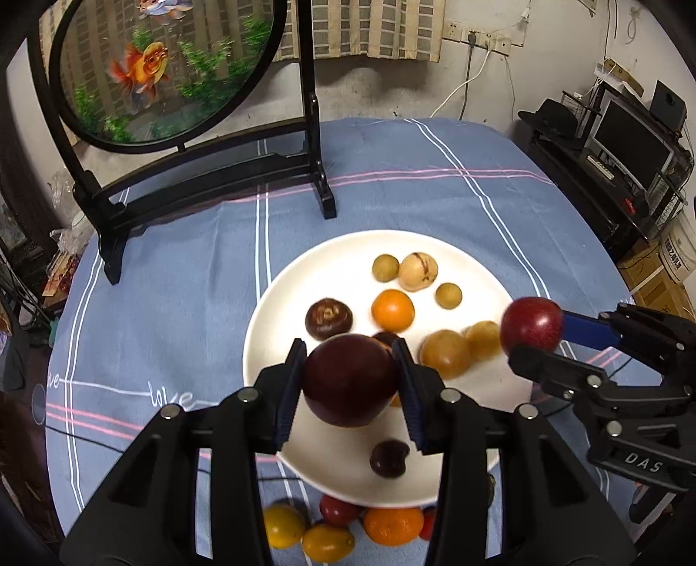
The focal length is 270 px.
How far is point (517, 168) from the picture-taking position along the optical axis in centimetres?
38.7

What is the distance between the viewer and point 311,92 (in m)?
0.26

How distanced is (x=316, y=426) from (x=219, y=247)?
23.3 centimetres

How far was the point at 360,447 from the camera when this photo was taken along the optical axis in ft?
0.59

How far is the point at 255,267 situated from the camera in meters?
0.29

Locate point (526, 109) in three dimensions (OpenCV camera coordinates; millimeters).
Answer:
(845, -785, 865)

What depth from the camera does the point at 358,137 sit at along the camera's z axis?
42.9 centimetres

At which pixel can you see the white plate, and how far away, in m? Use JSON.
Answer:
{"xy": [278, 314], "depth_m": 0.232}

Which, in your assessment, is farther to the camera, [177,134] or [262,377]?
[177,134]

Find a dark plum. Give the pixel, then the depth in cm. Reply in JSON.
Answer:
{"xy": [349, 380], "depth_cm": 9.0}

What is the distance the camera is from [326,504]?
14.3 centimetres

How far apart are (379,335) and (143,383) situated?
0.25 metres

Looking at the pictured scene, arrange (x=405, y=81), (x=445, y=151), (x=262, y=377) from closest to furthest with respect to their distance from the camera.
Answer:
1. (x=262, y=377)
2. (x=445, y=151)
3. (x=405, y=81)

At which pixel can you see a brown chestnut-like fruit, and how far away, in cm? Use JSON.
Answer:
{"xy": [328, 319], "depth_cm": 22.4}

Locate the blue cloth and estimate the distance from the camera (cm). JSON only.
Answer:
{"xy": [173, 305], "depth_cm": 25.6}

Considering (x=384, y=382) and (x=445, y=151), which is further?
(x=445, y=151)

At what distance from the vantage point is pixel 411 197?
0.34 metres

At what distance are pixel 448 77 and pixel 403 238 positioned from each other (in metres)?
0.94

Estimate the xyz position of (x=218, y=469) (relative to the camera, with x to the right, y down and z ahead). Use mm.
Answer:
(-31, 46, 45)

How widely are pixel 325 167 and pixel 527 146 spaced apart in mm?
1263

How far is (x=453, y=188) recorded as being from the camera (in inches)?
13.70
